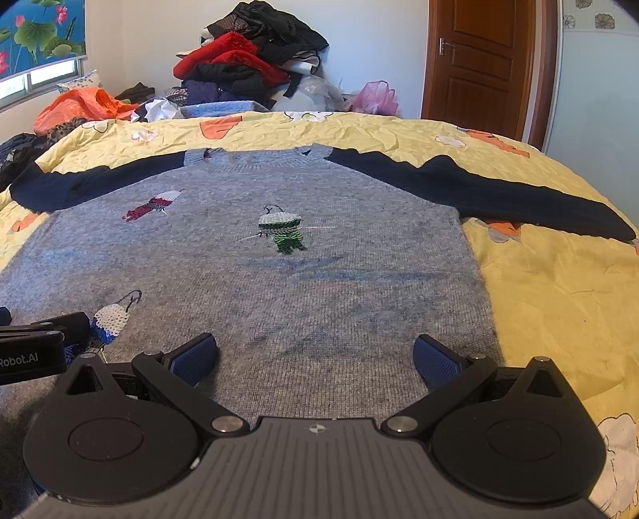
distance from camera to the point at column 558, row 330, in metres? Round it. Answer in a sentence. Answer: The distance between the lens and the point at column 558, row 330 is 0.14m.
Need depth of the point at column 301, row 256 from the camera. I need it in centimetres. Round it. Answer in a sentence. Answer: From the viewpoint of this photo, the point at column 301, row 256 is 20cm away.
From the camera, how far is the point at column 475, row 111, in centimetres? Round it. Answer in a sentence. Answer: From the lens, the point at column 475, row 111 is about 184cm away.
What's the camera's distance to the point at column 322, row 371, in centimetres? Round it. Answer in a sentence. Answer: The z-distance from the camera to the point at column 322, row 371 is 13cm.
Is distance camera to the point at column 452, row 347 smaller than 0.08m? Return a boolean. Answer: False
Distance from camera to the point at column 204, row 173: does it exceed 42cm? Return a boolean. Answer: False
